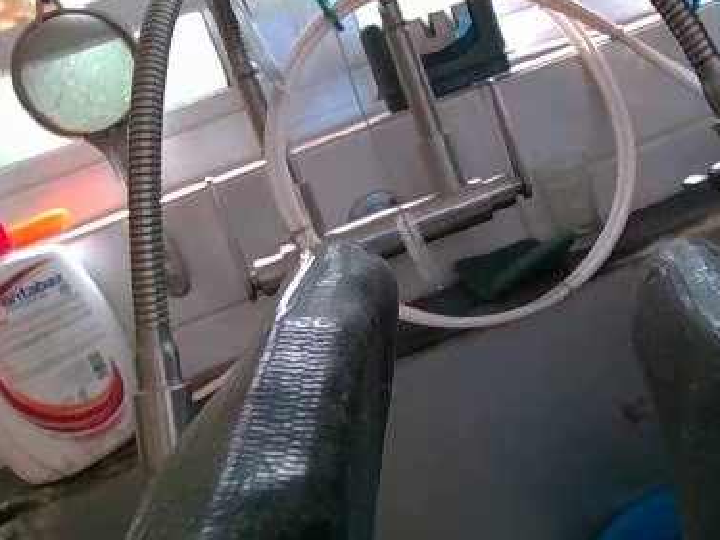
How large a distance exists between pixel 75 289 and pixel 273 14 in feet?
0.683

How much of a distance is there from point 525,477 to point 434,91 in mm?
267

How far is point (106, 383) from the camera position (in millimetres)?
495

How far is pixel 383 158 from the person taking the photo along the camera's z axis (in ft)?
1.703

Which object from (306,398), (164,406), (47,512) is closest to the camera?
(306,398)

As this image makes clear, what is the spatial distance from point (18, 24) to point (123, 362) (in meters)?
0.225

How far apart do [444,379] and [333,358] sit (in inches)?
16.57

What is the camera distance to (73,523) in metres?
0.481

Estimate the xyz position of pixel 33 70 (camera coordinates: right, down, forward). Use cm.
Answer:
(-20.7, -12.9, 51.3)

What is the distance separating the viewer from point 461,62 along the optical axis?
51.4 centimetres

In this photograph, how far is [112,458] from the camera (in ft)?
1.607

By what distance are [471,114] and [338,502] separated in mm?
460

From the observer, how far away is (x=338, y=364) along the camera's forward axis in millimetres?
72

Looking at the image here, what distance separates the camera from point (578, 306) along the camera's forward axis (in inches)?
19.06

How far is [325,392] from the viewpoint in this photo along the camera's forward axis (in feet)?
0.223

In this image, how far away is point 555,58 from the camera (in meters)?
0.518

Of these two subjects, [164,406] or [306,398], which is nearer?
[306,398]

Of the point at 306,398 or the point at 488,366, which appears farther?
the point at 488,366

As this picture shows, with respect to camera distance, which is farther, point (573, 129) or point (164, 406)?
point (573, 129)

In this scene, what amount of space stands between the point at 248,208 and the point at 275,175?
0.043m

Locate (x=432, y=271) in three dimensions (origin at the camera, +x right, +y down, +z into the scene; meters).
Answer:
(0.044, 0.001, 0.457)

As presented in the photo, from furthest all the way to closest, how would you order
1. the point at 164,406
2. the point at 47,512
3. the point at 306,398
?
the point at 47,512 > the point at 164,406 > the point at 306,398

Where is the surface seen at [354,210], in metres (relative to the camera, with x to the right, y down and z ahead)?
(-0.003, -0.041, 0.519)
